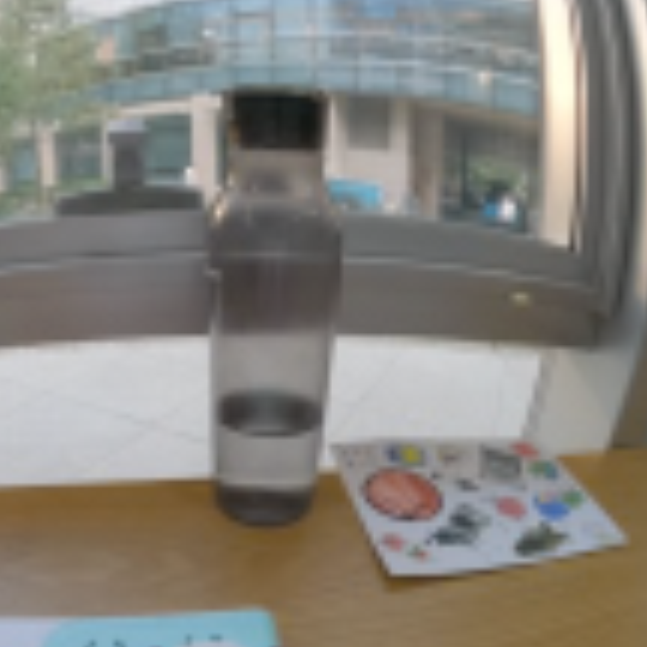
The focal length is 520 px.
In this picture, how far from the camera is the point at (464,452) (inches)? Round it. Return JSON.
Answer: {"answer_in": 17}
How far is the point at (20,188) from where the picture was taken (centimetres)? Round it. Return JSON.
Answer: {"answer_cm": 37}
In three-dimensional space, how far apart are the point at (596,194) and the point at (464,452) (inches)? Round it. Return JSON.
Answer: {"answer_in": 12}
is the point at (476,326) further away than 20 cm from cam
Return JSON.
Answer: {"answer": true}
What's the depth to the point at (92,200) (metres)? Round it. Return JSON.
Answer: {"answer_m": 0.37}
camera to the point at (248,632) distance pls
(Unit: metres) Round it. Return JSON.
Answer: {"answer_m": 0.19}
